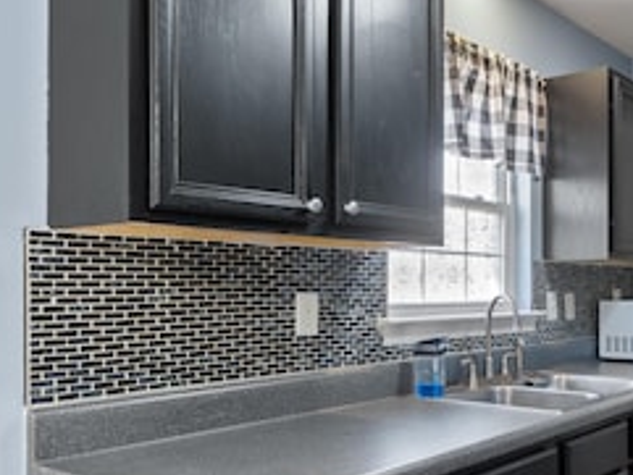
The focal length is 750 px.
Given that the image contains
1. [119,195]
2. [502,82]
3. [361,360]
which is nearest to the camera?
[119,195]

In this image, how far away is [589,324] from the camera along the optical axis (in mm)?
3342

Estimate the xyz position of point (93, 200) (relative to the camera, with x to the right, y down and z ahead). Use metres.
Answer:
(-0.41, -0.06, 1.60)

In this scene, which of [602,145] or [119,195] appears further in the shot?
[602,145]

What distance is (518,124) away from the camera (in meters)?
2.93

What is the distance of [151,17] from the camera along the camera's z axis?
1.54m

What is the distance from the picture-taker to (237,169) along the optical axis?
1649 mm

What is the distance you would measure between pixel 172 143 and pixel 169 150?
2 centimetres

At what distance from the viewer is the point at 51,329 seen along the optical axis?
5.60 ft

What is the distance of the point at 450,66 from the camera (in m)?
2.66

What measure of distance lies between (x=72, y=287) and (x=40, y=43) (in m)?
0.51

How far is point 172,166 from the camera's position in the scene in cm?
155

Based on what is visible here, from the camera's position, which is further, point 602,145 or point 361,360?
point 602,145

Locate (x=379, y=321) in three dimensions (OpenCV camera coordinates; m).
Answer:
(0.21, 0.27, 2.42)

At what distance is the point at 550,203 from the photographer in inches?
122

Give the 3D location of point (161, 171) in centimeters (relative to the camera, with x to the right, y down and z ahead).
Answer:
(-27, -12, 153)

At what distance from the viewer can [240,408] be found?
195 centimetres

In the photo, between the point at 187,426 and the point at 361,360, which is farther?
the point at 361,360

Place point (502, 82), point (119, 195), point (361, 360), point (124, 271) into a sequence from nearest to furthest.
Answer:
point (119, 195)
point (124, 271)
point (361, 360)
point (502, 82)

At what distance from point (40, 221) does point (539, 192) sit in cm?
206

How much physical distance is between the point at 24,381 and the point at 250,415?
0.53 meters

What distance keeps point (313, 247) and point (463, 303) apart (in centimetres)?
87

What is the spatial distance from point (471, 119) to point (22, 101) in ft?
4.98
